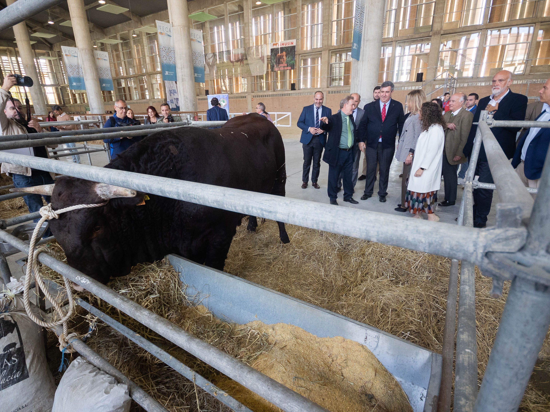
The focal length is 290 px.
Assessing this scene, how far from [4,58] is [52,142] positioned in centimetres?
4129

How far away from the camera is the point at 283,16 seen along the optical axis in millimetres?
20510

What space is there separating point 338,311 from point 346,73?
19465 millimetres

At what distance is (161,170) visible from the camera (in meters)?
2.19

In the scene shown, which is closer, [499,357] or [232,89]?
[499,357]

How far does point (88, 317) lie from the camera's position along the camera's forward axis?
1.66m

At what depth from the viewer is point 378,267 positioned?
333cm

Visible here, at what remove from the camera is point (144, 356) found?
1724 millimetres

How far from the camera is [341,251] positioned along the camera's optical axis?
3749 millimetres

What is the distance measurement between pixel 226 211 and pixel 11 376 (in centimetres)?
182

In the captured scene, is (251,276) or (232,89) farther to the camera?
(232,89)

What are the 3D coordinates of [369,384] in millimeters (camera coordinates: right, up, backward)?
(463, -886, -1467)

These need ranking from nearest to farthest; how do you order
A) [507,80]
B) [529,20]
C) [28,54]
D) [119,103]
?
[507,80] → [119,103] → [529,20] → [28,54]

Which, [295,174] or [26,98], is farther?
[295,174]

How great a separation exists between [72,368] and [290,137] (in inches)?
520

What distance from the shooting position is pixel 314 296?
2.99 meters

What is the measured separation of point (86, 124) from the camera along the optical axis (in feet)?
26.3

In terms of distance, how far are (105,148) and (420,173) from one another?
554 centimetres

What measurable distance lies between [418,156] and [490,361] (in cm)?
386

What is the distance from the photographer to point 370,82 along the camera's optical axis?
703cm

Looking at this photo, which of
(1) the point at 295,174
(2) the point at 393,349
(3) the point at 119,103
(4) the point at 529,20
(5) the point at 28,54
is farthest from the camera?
(5) the point at 28,54

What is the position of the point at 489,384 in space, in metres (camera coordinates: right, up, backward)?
(0.37, -0.31, -0.52)

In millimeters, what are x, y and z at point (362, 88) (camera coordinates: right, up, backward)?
(2084, 2827, -7092)
